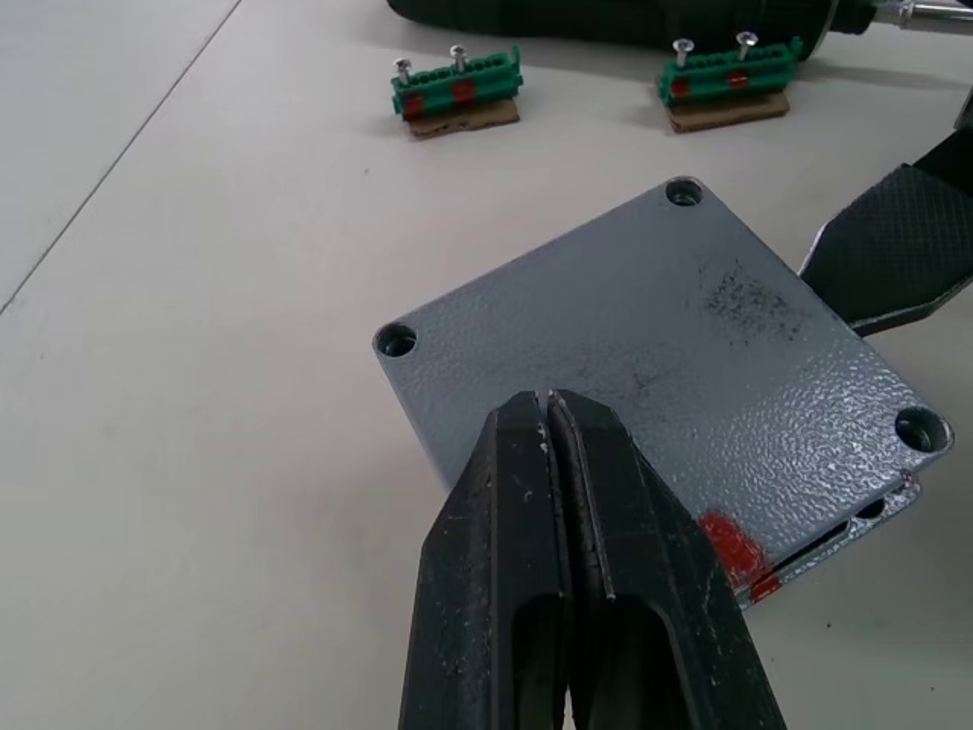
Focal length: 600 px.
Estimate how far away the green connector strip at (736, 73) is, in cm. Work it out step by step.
True size ≈ 4.5 cm
Endpoints: (659, 86), (797, 63)
Apparent size = √((797 − 659)² + (86 − 63)²) = 140 px
Depth = focal length × true size ÷ apparent size = 600 × 4.5 ÷ 140 = 19.3 cm
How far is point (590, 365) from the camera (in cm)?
11.2
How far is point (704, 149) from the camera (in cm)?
19.9
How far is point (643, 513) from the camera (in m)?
0.065
